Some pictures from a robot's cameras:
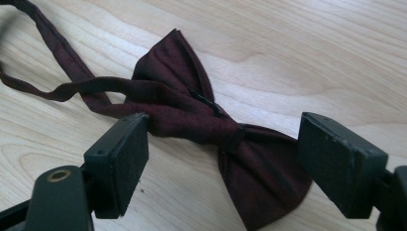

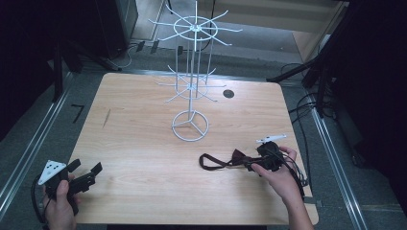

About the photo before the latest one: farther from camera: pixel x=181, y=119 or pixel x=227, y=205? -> pixel x=227, y=205
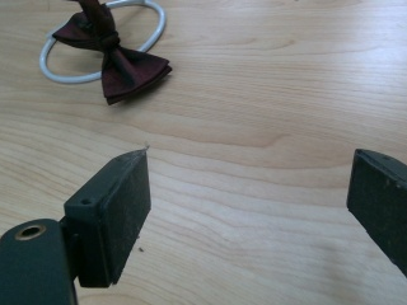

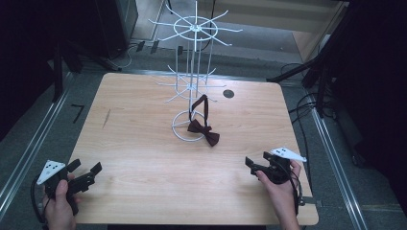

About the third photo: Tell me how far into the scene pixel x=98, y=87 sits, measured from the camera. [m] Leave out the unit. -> 0.250
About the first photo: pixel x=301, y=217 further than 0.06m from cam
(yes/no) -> Yes
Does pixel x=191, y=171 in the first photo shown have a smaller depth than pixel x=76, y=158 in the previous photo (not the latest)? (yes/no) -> Yes
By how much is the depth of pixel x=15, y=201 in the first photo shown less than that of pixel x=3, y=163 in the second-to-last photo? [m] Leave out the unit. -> 0.090
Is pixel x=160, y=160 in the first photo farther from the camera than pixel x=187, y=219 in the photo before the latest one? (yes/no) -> No
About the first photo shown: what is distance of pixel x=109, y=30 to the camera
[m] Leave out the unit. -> 0.150
